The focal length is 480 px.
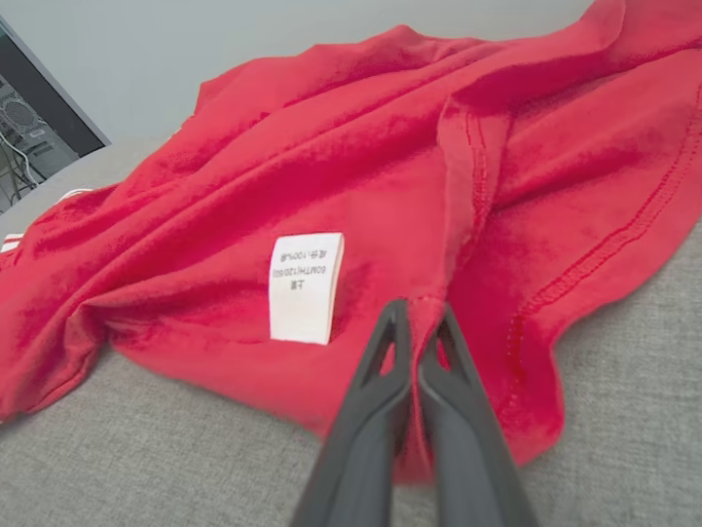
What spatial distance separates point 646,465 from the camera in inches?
3.84

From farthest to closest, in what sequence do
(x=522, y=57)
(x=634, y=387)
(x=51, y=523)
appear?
(x=522, y=57), (x=51, y=523), (x=634, y=387)

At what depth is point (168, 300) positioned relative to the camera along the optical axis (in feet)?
0.685

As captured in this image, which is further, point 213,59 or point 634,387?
point 213,59

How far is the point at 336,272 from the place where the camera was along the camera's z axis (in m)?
0.161

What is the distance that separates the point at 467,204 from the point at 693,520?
0.108 meters

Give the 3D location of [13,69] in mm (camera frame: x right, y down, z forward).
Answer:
(-843, -486, 1289)

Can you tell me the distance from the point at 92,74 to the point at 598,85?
2.916 feet

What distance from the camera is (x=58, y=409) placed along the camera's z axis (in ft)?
0.718

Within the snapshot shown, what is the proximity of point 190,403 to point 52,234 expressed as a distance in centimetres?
18.6

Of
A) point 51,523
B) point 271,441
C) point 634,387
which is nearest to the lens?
point 634,387

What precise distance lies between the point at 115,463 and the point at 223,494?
0.056m

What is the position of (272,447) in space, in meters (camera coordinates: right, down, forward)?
(-0.024, 0.057, 0.151)

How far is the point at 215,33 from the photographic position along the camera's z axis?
70.2 centimetres

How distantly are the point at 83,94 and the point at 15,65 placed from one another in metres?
0.558

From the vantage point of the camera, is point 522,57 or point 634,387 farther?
point 522,57

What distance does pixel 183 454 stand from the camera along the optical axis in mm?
168

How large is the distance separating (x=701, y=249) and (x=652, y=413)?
53 millimetres

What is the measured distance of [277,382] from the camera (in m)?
0.150

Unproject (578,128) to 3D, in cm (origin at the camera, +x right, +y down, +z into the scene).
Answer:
(8.7, -5.2, 17.5)

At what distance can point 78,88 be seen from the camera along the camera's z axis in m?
0.907

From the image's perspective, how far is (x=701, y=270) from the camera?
0.121 m

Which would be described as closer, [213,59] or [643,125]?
[643,125]
